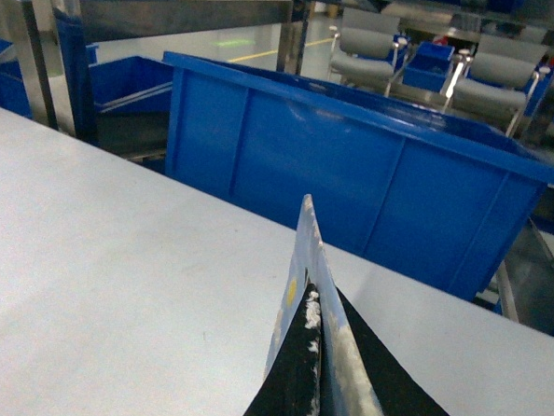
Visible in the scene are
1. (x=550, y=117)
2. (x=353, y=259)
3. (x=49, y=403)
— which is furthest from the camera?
(x=550, y=117)

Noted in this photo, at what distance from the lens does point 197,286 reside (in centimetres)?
31.3

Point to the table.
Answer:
[119, 261]

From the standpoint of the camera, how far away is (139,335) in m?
0.267

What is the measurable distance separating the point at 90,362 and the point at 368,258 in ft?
0.992

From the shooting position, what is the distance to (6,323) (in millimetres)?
261

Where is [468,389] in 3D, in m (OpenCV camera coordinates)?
(0.137, 0.131, 0.261)

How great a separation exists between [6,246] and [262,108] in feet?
0.953

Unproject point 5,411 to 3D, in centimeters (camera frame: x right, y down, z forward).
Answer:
(-15.4, 11.6, 21.2)

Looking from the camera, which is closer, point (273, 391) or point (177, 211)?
point (273, 391)

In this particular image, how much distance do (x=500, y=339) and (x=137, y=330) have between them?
289mm

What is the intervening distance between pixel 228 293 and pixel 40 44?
1.478 ft

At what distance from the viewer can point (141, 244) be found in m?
0.349

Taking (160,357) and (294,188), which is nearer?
(160,357)

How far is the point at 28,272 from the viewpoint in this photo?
302mm

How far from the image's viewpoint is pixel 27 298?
0.280 m

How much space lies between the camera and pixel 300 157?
1.457ft

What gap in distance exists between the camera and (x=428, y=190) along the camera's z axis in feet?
1.270
